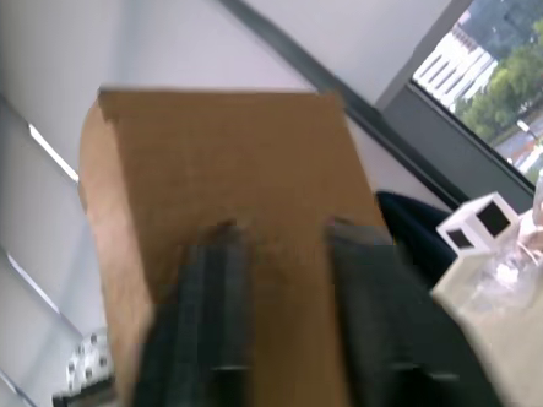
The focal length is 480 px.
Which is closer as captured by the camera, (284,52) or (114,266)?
(114,266)

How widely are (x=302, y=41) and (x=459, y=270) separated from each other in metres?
0.624

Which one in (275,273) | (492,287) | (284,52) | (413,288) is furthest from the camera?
(284,52)

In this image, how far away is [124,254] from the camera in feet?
0.329

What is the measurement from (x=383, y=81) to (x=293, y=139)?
37.88 inches

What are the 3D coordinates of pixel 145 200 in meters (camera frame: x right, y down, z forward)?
(-0.027, -0.001, 0.100)

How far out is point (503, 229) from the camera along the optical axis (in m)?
0.727

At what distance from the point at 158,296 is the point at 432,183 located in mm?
1067

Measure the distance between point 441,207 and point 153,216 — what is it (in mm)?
1077

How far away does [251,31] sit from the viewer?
1.169 m

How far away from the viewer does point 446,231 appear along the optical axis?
782 mm

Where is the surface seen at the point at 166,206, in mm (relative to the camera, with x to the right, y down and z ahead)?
(-23, 1, 101)

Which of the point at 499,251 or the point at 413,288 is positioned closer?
the point at 413,288

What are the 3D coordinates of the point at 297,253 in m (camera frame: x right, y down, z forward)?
(0.006, 0.011, 0.108)

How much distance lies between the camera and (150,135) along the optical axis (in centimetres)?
10.7

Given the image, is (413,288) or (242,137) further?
(242,137)

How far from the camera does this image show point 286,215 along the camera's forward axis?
0.370ft

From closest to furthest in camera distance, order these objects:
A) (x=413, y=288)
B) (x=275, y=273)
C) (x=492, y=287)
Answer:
(x=413, y=288) < (x=275, y=273) < (x=492, y=287)

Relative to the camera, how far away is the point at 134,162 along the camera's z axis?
10.3 centimetres

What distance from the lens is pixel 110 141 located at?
0.104m

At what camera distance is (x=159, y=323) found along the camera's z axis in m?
0.072

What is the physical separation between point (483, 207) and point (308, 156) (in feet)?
2.245

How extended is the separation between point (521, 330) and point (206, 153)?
0.526 m
